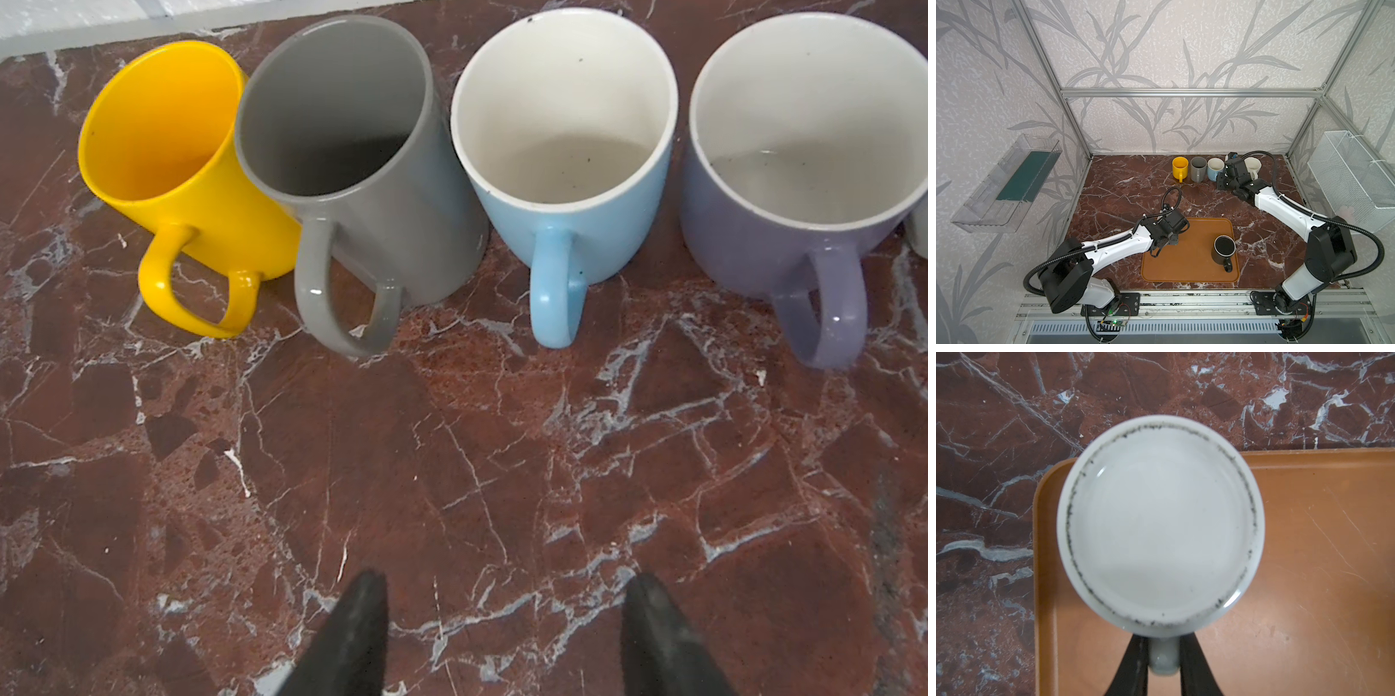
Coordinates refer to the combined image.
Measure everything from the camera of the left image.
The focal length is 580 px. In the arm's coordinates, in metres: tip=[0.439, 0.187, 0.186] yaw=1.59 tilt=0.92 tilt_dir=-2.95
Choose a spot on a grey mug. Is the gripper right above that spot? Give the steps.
Grey mug: at (352, 143)
Spot straight below the gripper: (579, 570)
Gap right in the picture: about -0.089 m
Gap up in the picture: about 0.172 m
Picture right, in the arm's axes = (cos(yaw), sin(yaw)) = (cos(1.59), sin(1.59)) = (-0.019, 1.000)
Picture up, in the arm's axes = (-sin(yaw), cos(yaw)) = (-1.000, -0.019)
Move = gap right * picture right + gap up * picture up = -0.089 * (-0.019, 1.000) + 0.172 * (-1.000, -0.019) = (-0.170, -0.092) m
Target = tip + move = (0.439, 0.187) + (-0.170, -0.092) = (0.269, 0.095) m
Length of the move = sqrt((-0.170)^2 + (-0.092)^2) = 0.193 m
Lined up (within 0.02 m)? 0.193 >= 0.02, so no
